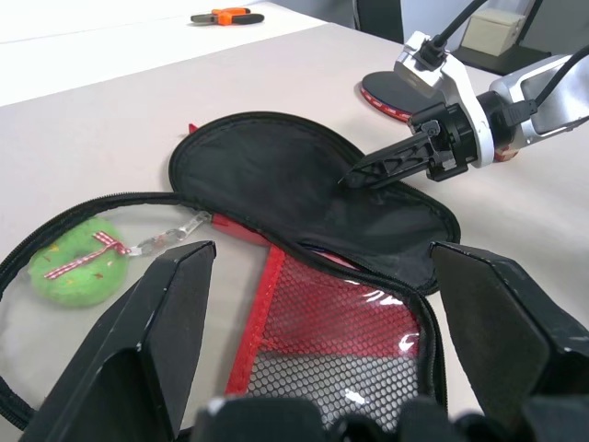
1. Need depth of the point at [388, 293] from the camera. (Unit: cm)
Roughly 26 cm
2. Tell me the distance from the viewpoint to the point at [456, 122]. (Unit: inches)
Roughly 11 in
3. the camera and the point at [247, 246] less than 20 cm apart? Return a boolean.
False
